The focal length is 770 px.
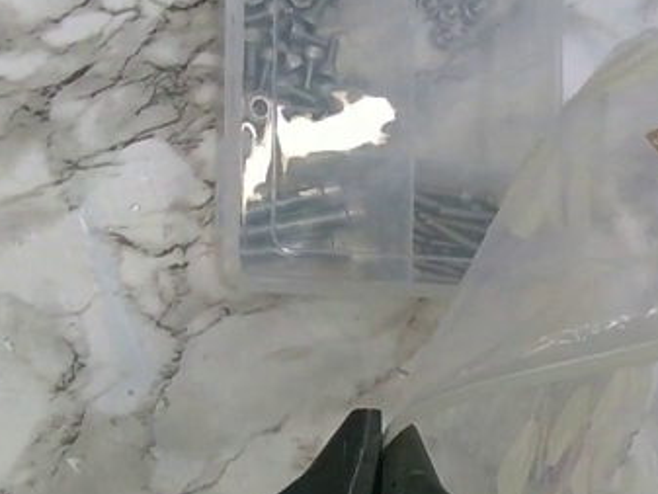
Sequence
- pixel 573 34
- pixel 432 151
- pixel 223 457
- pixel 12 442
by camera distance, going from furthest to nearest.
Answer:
pixel 573 34, pixel 432 151, pixel 223 457, pixel 12 442

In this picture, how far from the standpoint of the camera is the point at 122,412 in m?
0.28

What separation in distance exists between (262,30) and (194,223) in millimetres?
78

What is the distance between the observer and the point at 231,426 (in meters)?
0.29

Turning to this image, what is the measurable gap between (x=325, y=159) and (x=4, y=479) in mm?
163

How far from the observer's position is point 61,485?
268 mm

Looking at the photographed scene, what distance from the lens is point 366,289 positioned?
12.24 inches

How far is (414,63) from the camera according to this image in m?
0.33

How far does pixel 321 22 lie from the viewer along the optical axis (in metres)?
0.32

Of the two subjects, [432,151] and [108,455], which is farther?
[432,151]

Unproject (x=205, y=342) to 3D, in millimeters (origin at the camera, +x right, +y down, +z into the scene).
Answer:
(-46, 36, 291)

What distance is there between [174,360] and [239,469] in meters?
0.05

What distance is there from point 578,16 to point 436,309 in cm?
16.3

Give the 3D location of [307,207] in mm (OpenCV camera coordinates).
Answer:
(-8, -14, 305)

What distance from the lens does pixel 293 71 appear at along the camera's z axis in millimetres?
309

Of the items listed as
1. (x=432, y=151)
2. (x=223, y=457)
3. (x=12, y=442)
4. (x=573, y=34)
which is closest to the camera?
(x=12, y=442)

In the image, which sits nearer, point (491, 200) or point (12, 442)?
point (12, 442)

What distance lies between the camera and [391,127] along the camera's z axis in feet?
1.06

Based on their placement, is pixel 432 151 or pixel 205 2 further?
pixel 432 151

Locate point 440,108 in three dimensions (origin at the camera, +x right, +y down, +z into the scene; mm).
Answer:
(48, -59, 334)

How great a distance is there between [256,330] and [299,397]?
0.103 feet

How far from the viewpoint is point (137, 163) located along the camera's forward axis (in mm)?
290

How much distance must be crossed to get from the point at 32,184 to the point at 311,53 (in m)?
0.11
